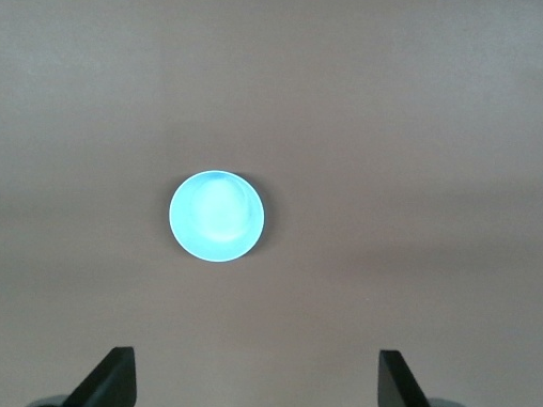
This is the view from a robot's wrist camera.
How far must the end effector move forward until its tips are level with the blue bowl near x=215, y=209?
Approx. 40.5cm.
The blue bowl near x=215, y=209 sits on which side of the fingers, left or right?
My answer: left.
